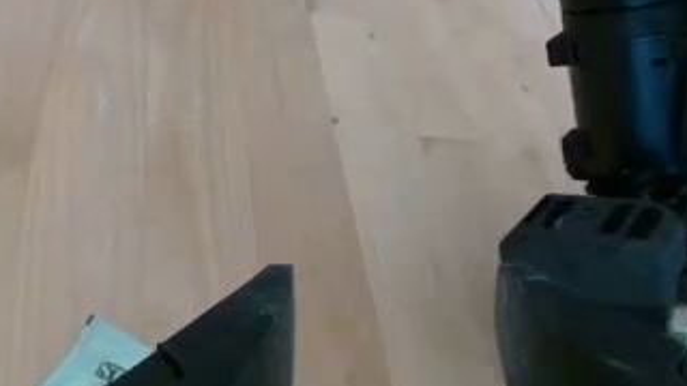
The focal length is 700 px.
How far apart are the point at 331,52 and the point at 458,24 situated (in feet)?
0.34

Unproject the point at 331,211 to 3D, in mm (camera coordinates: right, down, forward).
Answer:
(-6, 8, 320)

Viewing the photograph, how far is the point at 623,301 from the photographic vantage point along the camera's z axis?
22.7cm

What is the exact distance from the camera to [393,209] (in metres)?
0.33

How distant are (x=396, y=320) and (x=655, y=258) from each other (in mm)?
108

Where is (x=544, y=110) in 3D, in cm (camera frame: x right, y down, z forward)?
(12.1, -5.0, 42.2)

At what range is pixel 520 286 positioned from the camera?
97 millimetres

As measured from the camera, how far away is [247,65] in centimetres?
36.7

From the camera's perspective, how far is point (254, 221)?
11.92 inches

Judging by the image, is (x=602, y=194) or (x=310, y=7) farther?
(x=310, y=7)

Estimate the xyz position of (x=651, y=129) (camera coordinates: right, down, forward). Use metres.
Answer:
(0.115, -0.024, 0.261)

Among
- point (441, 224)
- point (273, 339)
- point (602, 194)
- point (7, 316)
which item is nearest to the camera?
point (273, 339)

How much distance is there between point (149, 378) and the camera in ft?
0.22

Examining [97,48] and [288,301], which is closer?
[288,301]

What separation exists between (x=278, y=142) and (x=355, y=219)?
2.17 inches

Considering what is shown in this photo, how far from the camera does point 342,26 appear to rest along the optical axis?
1.359 ft

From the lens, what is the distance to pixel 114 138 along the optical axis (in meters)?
0.31

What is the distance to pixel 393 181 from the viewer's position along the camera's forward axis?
344mm

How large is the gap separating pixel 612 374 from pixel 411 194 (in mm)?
271

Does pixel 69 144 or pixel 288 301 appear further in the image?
pixel 69 144

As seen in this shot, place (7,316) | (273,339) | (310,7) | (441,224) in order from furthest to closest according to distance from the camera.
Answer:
(310,7)
(441,224)
(7,316)
(273,339)

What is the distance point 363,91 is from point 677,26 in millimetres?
172
